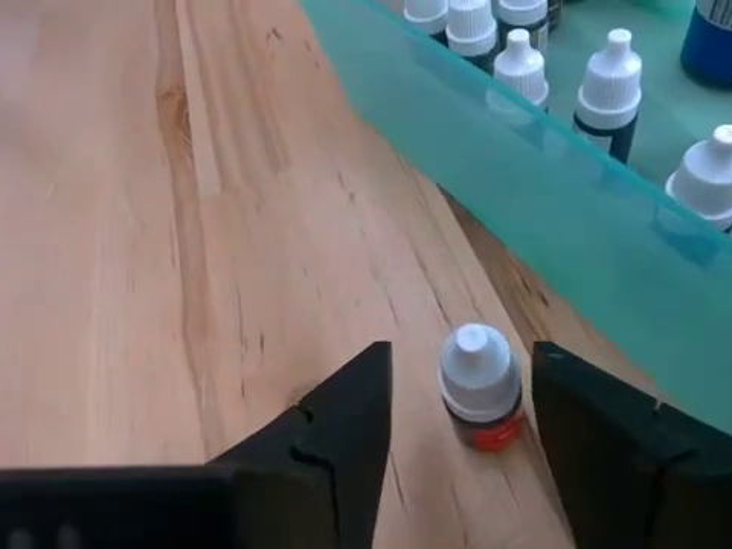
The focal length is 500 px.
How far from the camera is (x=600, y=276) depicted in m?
0.113

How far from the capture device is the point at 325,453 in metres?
0.061

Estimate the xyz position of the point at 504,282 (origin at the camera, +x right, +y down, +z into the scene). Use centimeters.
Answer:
(4.3, 0.3, 15.1)

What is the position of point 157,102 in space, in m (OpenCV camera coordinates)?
(-0.102, -0.085, 0.257)

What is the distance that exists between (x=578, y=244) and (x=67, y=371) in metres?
0.167

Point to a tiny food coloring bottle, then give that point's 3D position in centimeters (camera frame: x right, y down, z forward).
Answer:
[476,388], at (2.2, 2.2, 9.6)

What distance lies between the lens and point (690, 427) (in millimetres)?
63

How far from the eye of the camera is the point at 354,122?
0.212 meters

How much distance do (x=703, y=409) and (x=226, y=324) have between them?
0.140 metres

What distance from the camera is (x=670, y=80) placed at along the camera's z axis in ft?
0.587

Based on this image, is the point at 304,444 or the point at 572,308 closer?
the point at 304,444

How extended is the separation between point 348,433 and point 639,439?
0.038 metres

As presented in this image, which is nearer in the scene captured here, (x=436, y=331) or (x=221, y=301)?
(x=436, y=331)

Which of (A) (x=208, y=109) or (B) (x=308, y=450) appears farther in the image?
(A) (x=208, y=109)

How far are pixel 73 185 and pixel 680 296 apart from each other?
243mm

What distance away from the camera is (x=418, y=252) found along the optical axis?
0.543 feet

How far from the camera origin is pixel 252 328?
6.54 inches

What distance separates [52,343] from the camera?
18.5 centimetres
